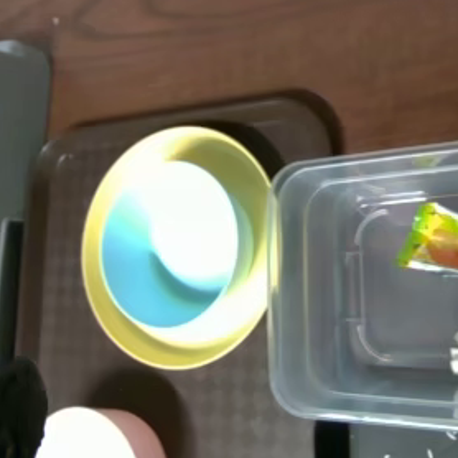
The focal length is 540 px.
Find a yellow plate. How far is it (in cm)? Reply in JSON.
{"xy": [195, 145], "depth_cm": 42.0}
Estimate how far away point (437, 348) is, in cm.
33.8
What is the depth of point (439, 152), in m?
0.260
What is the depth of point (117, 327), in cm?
42.5
